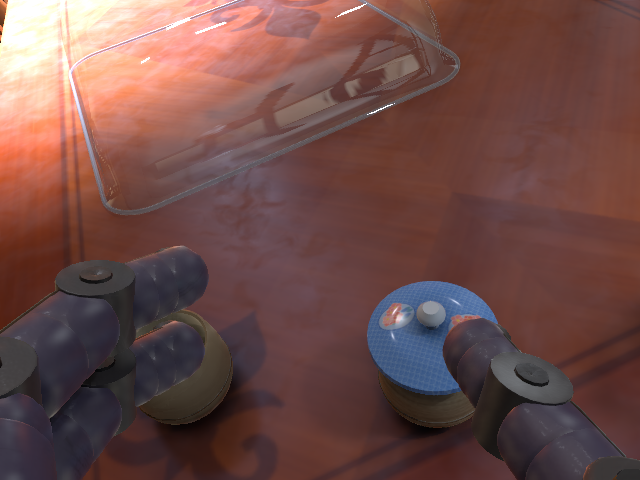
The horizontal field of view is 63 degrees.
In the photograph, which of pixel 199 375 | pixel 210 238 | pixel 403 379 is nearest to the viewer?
pixel 403 379

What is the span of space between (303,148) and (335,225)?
0.382 ft

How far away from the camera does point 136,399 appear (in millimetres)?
84

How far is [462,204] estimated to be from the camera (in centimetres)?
42.3

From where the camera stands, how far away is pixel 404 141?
1.617 ft

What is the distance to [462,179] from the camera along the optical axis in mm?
443

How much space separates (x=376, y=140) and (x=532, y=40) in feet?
0.755

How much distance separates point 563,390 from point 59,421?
7.0cm

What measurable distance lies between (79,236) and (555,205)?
16.11 inches

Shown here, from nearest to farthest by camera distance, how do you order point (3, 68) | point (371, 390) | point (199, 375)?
point (199, 375) → point (371, 390) → point (3, 68)

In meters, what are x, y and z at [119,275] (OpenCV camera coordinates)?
(-0.029, 0.005, 0.076)

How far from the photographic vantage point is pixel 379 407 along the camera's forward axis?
31.7 centimetres

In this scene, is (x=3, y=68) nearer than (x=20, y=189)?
No

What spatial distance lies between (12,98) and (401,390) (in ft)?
2.262

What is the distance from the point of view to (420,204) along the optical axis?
431 millimetres

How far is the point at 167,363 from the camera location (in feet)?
0.286

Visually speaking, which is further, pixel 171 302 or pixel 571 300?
pixel 571 300

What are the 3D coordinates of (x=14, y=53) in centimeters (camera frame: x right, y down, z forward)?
(-48.0, -29.3, 82.7)

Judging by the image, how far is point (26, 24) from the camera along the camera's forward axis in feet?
2.992

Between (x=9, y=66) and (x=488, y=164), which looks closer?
(x=488, y=164)

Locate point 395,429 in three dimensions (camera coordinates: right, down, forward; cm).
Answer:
(4.4, 11.0, 30.6)

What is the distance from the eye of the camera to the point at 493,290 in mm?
360
